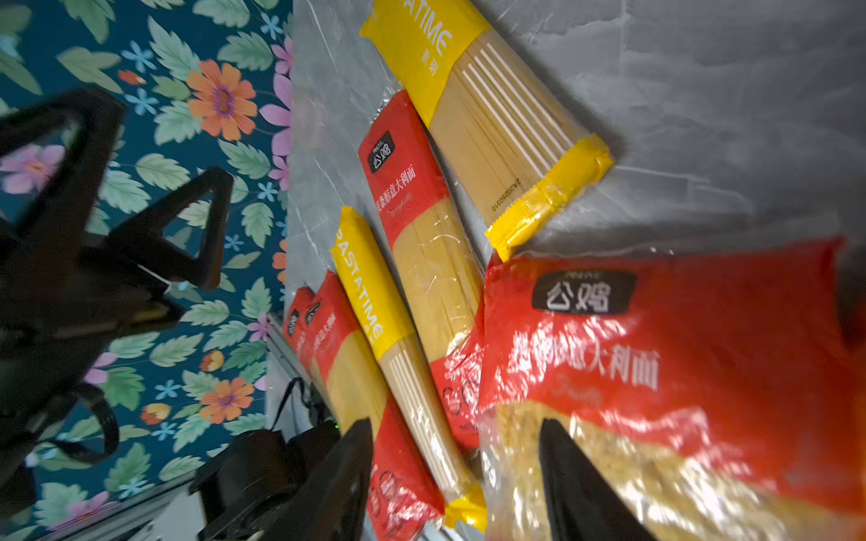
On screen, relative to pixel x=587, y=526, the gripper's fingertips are higher.
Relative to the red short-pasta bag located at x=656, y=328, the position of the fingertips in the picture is lower.
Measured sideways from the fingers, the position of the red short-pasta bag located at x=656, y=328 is 8.6 centimetres to the right.
